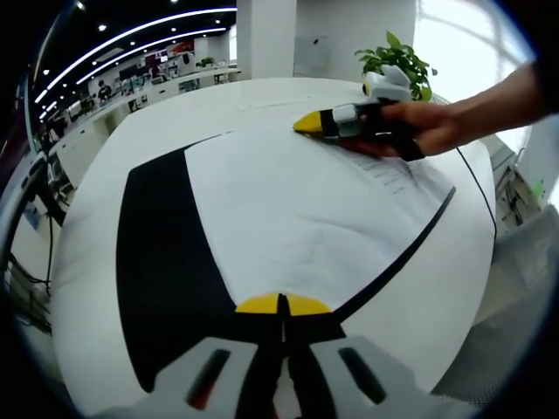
- the spot at x=263, y=250 z-depth (millimeters): 144
- measured depth of the spot at x=168, y=260 (millimeters): 136
- range to the spot at x=261, y=160 (millimeters): 232
- estimated depth of the spot at x=308, y=216 (millimeters): 167
